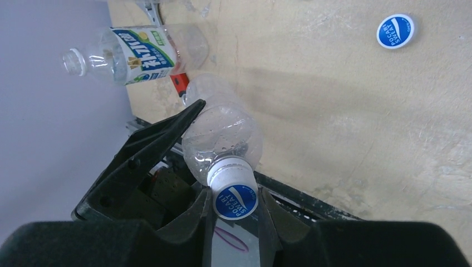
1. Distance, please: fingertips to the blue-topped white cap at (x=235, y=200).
0.3 in
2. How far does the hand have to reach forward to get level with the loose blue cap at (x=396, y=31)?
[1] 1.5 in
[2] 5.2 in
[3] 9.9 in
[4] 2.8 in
[2] 5.2 in
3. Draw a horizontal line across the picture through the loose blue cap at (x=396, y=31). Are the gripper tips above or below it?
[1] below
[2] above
[1] below
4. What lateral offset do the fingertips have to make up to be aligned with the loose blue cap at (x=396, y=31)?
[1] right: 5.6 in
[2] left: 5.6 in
[1] right: 5.6 in
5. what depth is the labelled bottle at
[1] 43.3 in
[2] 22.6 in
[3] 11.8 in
[3] 11.8 in
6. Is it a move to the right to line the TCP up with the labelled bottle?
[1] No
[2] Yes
[1] No
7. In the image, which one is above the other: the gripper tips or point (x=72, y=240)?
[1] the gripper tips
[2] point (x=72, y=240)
[1] the gripper tips
